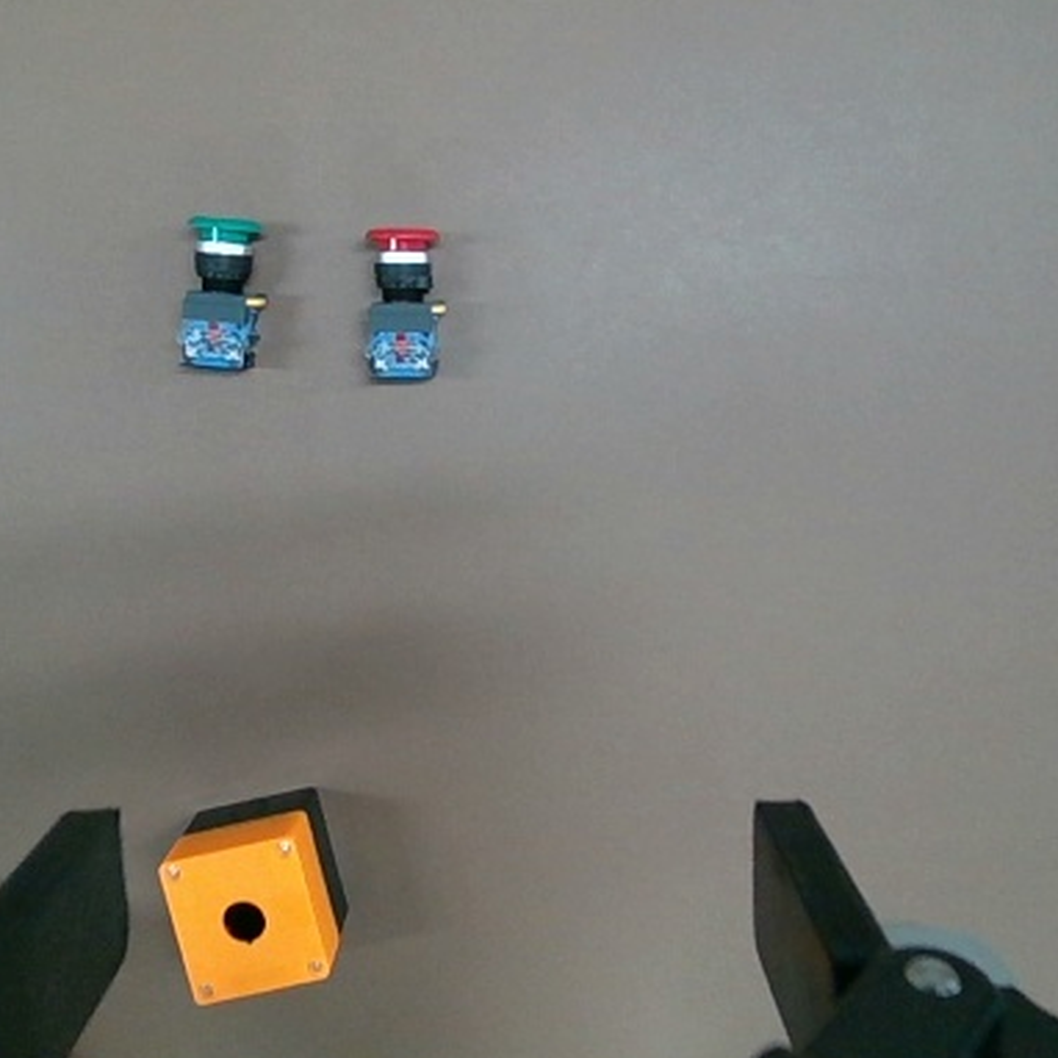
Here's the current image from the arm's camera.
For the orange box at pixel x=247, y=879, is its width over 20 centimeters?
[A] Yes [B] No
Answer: [B]
